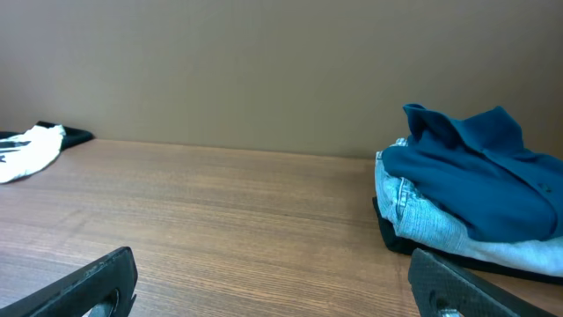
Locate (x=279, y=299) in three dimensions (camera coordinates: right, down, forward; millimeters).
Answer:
(0, 150, 300)

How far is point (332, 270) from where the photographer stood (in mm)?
334

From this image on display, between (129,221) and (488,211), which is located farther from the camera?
(129,221)

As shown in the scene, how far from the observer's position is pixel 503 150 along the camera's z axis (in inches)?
15.94

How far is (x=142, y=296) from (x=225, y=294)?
8.9 centimetres

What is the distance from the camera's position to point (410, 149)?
393 mm

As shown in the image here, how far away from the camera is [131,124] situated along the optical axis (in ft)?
2.287

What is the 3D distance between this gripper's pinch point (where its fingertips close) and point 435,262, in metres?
0.047

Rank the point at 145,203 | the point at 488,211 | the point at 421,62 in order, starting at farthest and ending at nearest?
1. the point at 421,62
2. the point at 145,203
3. the point at 488,211

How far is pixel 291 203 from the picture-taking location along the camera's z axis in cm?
46.1

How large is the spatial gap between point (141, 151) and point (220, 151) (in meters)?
0.188

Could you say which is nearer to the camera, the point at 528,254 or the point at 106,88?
the point at 528,254

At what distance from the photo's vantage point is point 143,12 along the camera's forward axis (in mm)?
563

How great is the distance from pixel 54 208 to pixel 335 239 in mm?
445

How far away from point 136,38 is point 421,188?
0.604 meters

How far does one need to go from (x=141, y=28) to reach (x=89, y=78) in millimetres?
199

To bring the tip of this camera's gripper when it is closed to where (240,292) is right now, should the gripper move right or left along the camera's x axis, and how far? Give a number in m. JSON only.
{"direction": "left", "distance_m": 0.041}

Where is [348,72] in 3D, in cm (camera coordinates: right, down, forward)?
(13.2, -16.0, 53.9)

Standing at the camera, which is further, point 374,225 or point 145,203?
point 145,203

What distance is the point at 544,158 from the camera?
0.374 metres

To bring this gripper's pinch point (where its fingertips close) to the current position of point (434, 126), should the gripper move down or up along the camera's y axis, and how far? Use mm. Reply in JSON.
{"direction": "up", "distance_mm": 76}

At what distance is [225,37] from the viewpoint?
0.554 metres

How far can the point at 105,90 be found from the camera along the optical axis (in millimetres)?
667

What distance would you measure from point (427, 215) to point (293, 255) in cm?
16.4

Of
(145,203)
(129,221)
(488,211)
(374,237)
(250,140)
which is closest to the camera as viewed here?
(488,211)

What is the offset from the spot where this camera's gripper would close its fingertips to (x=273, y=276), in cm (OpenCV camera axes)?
(-0.6, 10.2, 23.2)

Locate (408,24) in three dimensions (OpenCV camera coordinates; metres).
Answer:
(0.221, -0.226, 0.481)
